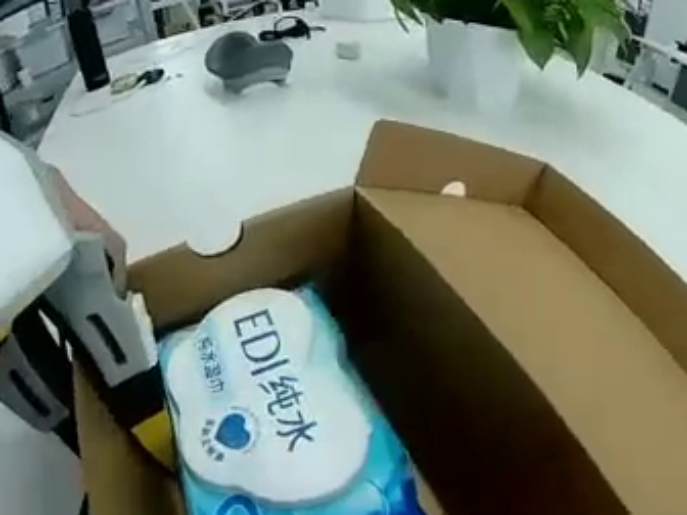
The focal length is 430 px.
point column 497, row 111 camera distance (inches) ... 22
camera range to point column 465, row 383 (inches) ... 7
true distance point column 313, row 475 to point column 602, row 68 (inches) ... 182
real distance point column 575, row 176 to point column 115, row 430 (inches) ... 19
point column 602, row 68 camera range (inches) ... 135
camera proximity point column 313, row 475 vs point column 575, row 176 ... point column 313, row 475
